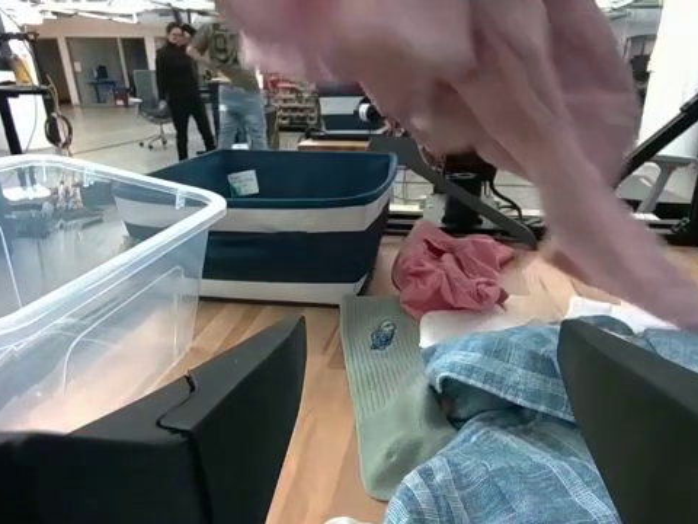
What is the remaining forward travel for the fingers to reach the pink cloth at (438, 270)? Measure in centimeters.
41.9
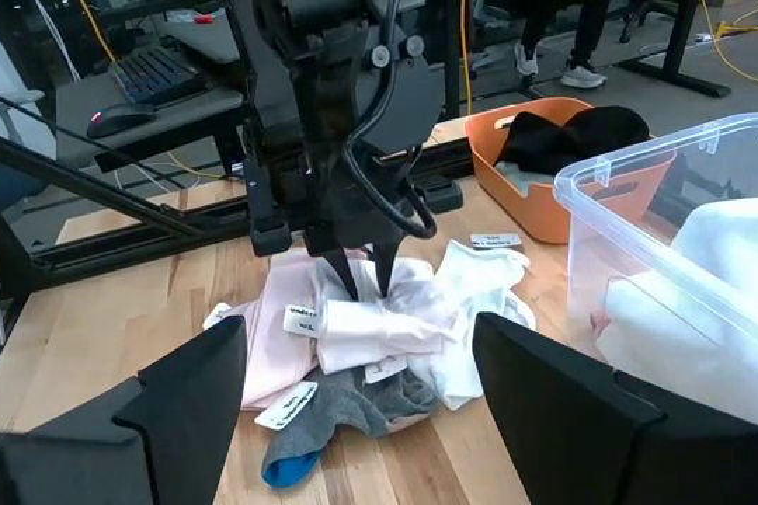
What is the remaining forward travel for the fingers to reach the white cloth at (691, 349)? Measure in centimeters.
12.6
